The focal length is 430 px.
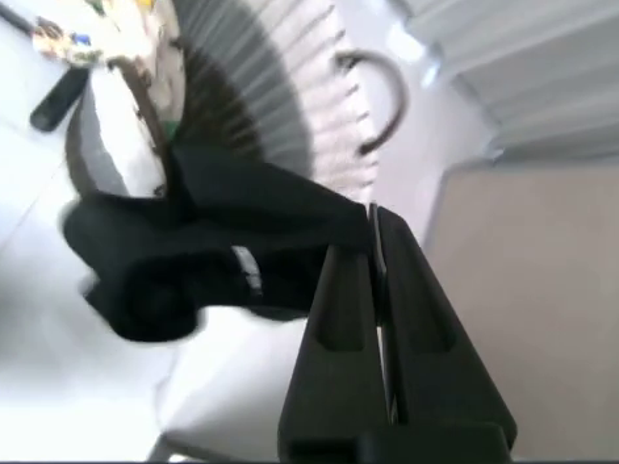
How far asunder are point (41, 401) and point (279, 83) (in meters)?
0.702

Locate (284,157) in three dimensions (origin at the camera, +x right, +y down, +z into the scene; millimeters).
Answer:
(-45, -138, 791)

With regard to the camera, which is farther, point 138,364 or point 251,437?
point 251,437

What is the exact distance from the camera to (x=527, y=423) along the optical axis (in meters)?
0.919

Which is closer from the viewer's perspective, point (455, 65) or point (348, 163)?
point (348, 163)

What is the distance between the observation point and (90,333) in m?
0.824

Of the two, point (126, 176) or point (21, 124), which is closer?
point (126, 176)

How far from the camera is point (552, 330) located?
0.967 m

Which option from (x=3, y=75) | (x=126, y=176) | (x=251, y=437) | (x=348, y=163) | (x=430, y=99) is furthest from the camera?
(x=430, y=99)

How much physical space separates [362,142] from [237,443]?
76.0cm

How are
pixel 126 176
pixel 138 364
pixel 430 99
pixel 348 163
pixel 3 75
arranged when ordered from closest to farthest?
pixel 126 176 < pixel 348 163 < pixel 3 75 < pixel 138 364 < pixel 430 99

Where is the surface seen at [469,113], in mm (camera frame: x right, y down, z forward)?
(600, -443, 1560)

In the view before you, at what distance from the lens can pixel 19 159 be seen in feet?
2.523

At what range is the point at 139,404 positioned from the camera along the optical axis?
872 mm

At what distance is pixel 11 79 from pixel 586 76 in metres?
1.425

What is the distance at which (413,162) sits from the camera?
1390 mm

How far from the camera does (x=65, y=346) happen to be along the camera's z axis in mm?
799

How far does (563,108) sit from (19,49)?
1451 millimetres

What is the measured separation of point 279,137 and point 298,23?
0.211 metres

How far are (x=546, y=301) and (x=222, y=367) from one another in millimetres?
786

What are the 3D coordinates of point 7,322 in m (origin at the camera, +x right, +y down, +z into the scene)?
(-0.519, 0.156, 0.752)

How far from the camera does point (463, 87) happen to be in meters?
1.479

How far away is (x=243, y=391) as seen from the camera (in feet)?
3.289
